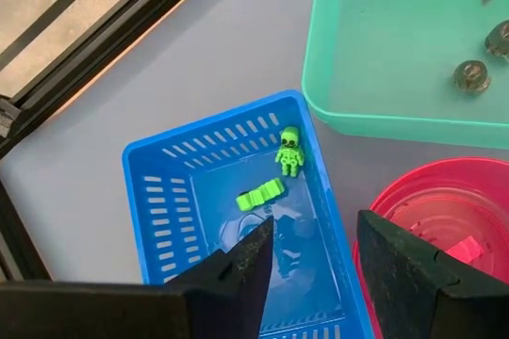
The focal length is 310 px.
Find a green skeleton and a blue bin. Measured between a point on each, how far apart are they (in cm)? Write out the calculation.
Green skeleton: at (290, 155), depth ≈ 19.8 cm
Blue bin: at (205, 161), depth ≈ 21.7 cm
Gap in the image plane ≈ 6.0 cm
Depth gap = 21.7 - 19.8 = 1.9 cm
Total distance = sqrt(gap in the image plane^2 + depth gap^2) = sqrt(6.0^2 + 1.9^2) = 6.3 cm
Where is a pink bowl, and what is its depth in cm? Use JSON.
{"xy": [475, 203], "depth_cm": 18.7}
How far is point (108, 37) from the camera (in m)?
0.25
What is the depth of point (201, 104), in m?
0.24
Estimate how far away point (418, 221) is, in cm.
19.5
